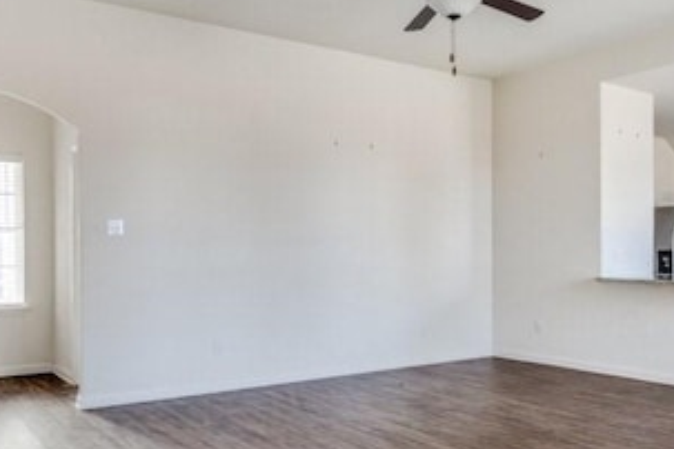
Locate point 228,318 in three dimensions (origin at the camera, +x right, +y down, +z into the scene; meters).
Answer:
(-0.91, 0.81, 6.18)

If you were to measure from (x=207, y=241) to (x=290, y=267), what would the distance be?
81 cm

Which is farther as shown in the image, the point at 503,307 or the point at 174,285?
the point at 503,307

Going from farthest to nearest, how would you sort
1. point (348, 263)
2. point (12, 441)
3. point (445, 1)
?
point (348, 263) → point (12, 441) → point (445, 1)

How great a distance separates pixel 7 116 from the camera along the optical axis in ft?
23.7

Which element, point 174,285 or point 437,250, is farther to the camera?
point 437,250

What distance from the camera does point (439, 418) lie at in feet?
16.4

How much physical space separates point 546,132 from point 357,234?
7.23ft

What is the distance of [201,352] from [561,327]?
3530mm

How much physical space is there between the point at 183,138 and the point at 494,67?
3265 millimetres

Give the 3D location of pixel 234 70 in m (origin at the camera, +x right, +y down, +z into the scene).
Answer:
(-0.85, -1.30, 6.28)

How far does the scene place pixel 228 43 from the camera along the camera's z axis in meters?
6.25

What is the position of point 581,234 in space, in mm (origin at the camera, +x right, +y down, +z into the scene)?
(2384, 100, 6832)

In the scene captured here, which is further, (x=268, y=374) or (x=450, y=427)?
(x=268, y=374)

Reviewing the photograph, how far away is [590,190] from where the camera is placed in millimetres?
6732

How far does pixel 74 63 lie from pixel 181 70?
811 millimetres

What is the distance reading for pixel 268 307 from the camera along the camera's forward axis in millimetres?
6375

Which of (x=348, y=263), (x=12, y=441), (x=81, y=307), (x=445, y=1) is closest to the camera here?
(x=445, y=1)

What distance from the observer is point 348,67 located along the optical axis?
6.92m

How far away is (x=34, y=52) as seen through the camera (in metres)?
5.46

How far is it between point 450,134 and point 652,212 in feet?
7.34

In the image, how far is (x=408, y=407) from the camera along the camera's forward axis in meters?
5.38

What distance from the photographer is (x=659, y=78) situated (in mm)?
6333
